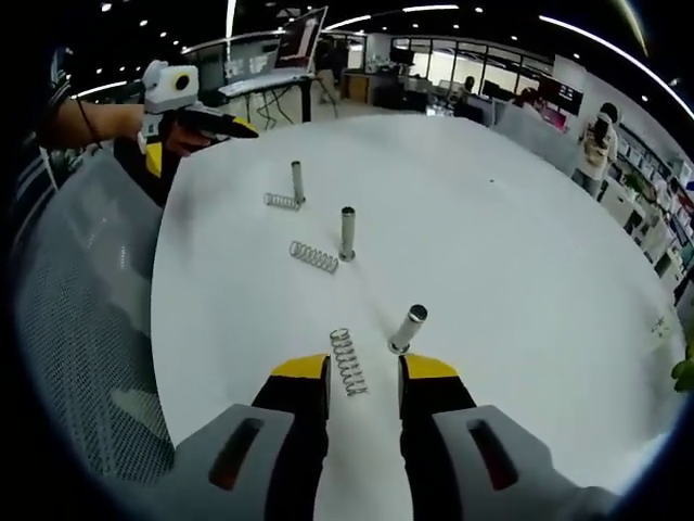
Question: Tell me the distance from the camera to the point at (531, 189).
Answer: About 420 mm

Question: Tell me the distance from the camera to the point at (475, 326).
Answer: About 185 mm

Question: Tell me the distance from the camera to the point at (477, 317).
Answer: About 192 mm

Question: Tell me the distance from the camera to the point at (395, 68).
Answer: About 3860 mm

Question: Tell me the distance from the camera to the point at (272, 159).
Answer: About 402 mm

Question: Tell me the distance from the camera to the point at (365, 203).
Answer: About 304 mm

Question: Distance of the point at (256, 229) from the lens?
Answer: About 258 mm

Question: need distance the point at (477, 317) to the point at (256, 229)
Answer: About 261 mm

